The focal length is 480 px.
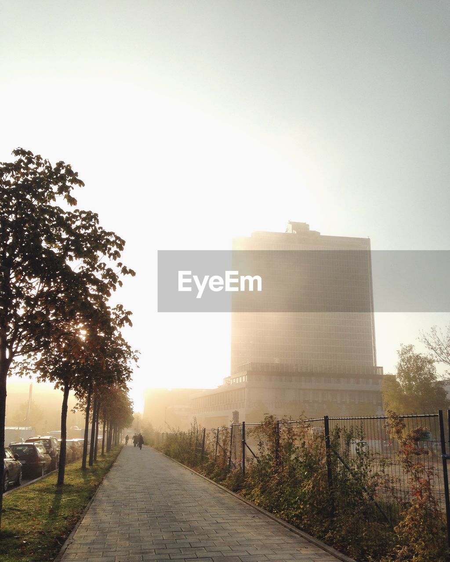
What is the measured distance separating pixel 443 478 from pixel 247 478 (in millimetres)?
9271

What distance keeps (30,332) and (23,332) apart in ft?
0.57

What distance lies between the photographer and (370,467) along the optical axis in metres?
8.60

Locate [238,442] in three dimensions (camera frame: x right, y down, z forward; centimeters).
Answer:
(51, 602, 1800)

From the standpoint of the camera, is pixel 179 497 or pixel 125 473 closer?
pixel 179 497

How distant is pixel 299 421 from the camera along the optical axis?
456 inches

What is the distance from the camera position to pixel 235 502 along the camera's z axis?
12.7 m

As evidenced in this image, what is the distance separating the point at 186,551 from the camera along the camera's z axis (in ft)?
24.5

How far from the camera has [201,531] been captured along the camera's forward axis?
29.5 ft

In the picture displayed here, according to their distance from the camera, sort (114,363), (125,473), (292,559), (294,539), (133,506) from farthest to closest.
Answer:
(125,473) → (114,363) → (133,506) → (294,539) → (292,559)

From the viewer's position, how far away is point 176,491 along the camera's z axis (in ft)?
49.6

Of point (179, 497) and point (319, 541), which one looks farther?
point (179, 497)

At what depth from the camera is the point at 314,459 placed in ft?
33.6

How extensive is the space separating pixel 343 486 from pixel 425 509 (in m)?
2.49

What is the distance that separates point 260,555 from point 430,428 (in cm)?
318

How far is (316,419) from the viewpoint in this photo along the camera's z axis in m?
10.4

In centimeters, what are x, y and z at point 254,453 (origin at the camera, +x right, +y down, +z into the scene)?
(90, 530, 1484)

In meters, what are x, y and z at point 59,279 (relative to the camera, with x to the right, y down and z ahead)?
(-3.04, -0.04, 8.90)

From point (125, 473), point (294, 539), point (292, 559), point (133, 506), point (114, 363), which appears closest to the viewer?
point (292, 559)

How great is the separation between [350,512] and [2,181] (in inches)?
352

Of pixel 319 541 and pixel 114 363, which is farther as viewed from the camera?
pixel 114 363

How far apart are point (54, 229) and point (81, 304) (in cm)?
172

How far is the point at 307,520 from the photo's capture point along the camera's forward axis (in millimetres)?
9383
